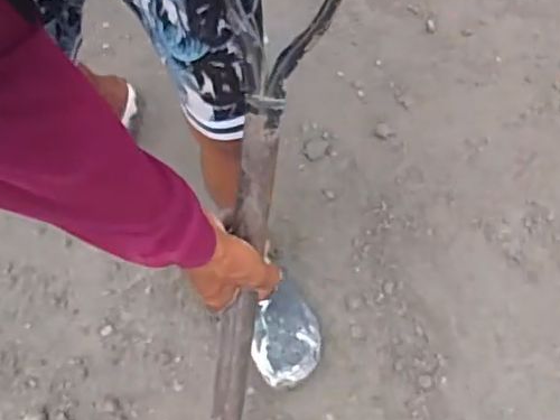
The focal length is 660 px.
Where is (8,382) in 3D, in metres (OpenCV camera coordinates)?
(-0.449, 0.285, 1.117)

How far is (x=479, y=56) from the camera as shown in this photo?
134.9 centimetres

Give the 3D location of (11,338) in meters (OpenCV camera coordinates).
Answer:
(-0.457, 0.219, 1.147)

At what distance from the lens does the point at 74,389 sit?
1098 mm

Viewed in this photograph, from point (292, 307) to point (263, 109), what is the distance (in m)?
0.553

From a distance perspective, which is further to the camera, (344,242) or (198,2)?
(344,242)

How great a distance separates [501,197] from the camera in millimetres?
1185

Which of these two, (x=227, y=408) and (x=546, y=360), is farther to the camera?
(x=546, y=360)

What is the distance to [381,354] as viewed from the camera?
3.542 feet

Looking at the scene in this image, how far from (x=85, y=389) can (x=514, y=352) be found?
2.294ft

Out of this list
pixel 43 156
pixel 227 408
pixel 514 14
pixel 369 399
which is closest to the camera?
pixel 43 156

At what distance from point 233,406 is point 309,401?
38.2 centimetres

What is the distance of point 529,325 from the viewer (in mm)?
1090

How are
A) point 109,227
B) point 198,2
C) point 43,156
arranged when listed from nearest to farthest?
point 43,156 < point 109,227 < point 198,2

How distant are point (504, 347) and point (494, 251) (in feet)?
0.543

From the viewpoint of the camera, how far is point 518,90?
4.314ft

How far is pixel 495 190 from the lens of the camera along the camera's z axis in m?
1.191

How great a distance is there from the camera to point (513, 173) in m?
1.210

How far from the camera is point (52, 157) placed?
39.2 cm

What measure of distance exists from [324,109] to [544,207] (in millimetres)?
442

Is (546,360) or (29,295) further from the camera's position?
(29,295)

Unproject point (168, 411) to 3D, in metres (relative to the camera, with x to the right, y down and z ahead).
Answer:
(-0.177, 0.320, 1.073)

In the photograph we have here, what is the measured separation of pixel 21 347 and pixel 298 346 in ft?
1.564
